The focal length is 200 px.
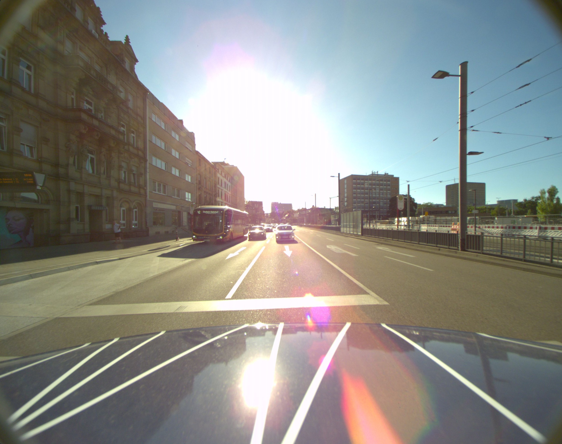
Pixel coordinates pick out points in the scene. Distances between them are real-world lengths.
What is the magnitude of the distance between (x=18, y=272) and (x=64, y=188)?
10597 mm

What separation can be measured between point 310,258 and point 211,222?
31.2 ft

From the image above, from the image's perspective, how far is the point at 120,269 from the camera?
7.61 m

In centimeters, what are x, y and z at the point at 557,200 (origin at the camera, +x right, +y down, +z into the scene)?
(4821, -415, 3448)

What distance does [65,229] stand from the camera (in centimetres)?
1426

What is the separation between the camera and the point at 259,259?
953 centimetres

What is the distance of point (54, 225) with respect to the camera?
13.8m

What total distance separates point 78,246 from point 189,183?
21.8m

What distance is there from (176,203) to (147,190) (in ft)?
21.3

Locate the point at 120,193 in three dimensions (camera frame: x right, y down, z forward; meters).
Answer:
(-15.91, -3.04, 19.38)

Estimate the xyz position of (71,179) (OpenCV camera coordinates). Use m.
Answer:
(-15.61, -3.30, 14.65)

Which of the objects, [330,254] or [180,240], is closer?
[330,254]

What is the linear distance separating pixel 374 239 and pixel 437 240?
703cm

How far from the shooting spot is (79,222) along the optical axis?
15.5 metres

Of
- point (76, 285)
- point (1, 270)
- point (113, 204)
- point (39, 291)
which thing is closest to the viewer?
point (39, 291)

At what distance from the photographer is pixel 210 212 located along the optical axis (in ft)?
51.9

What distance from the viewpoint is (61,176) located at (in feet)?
46.0

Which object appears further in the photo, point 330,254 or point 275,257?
point 330,254

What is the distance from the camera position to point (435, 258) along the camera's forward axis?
10025 mm

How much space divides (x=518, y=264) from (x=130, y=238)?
92.2 feet

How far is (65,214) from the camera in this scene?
1425 cm

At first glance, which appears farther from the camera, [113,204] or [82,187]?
[113,204]

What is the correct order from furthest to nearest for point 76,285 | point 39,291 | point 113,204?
point 113,204 > point 76,285 > point 39,291
